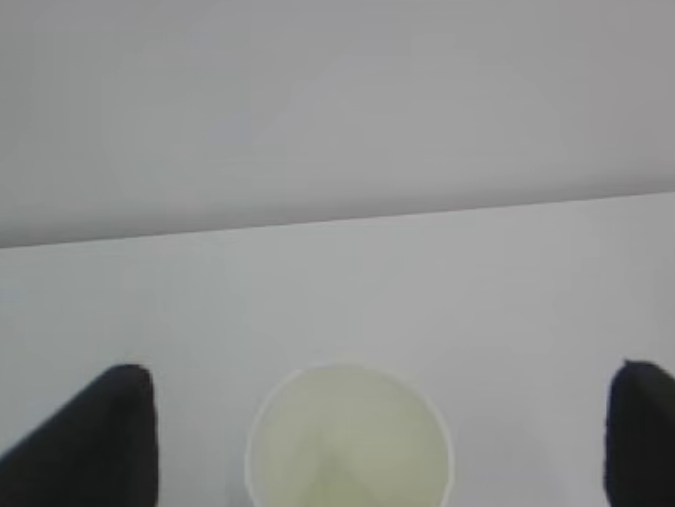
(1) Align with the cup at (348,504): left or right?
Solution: left
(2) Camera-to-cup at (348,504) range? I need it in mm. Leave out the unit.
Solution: 425
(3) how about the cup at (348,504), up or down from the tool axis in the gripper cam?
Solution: down
